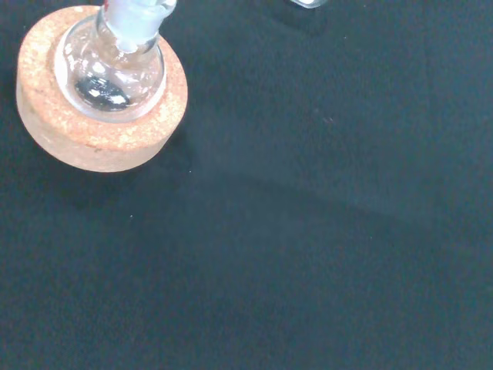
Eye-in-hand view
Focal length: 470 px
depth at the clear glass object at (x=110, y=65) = 203mm
